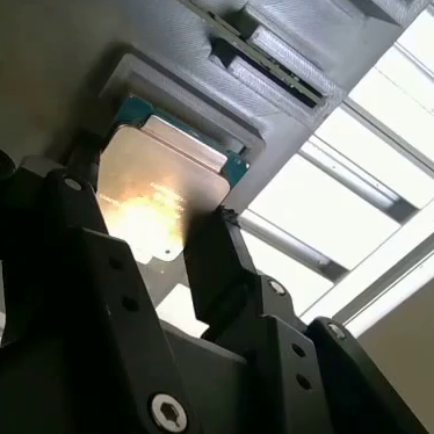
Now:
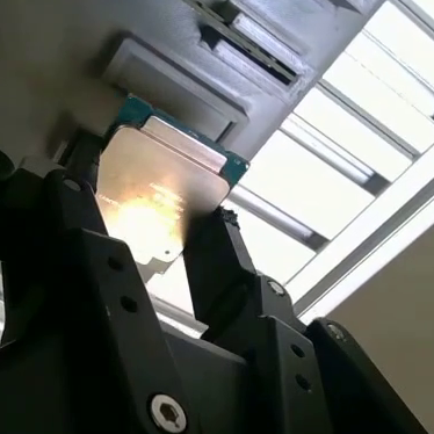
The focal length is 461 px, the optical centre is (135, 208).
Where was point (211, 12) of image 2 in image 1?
[225, 24]
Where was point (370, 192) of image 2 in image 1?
[395, 219]
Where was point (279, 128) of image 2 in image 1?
[297, 151]
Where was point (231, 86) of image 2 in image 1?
[244, 105]
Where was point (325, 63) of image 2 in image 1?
[352, 80]
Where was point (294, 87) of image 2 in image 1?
[320, 110]
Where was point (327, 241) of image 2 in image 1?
[346, 272]
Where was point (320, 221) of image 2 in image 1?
[338, 249]
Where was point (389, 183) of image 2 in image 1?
[417, 210]
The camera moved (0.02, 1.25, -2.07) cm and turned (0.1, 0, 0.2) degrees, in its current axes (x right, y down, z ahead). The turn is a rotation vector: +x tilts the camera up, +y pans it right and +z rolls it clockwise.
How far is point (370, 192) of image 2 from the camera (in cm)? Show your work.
Same point in image 1: (395, 219)
Lens distortion: small
With the camera's turn undone = (395, 219) rotated by (-0.1, 0, -0.2) degrees = (395, 219)
Disparity in y = 219 − 192 = 27 px
Pixels from centre = 219 − 208 = 11 px
Depth = (focal length × move down − pixels from centre × move ahead) ÷ disparity = (461 × 1.25 − 11 × (-2.07)) ÷ 27 = (576.25 − (-22.77)) ÷ 27 = 599.02 ÷ 27 = 22.2 cm
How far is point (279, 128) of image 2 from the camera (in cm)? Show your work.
Same point in image 1: (297, 151)
Lens distortion: small
With the camera's turn undone = (297, 151) rotated by (-0.1, 0, -0.2) degrees = (297, 151)
Disparity in y = 151 − 128 = 23 px
Pixels from centre = 151 − 208 = -57 px
Depth = (focal length × move down − pixels from centre × move ahead) ÷ disparity = (461 × 1.25 − (-57) × (-2.07)) ÷ 23 = (576.25 − 117.99) ÷ 23 = 458.26 ÷ 23 = 19.9 cm
